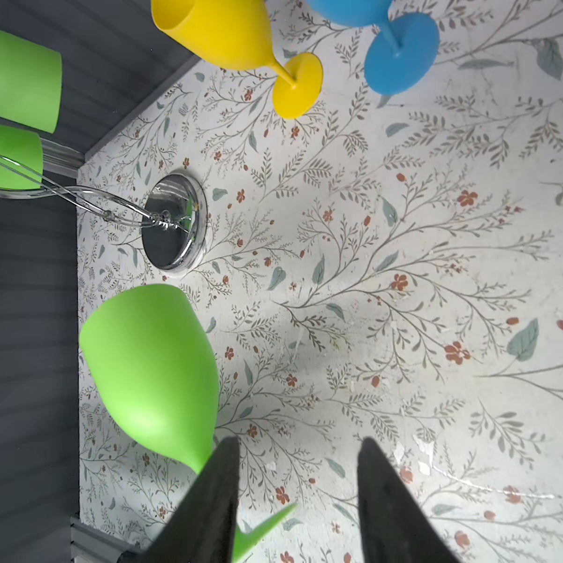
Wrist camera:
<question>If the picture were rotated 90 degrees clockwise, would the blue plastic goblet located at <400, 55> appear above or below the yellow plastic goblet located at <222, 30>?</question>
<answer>below</answer>
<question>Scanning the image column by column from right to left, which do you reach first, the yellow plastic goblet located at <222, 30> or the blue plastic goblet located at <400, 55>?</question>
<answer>the blue plastic goblet</answer>
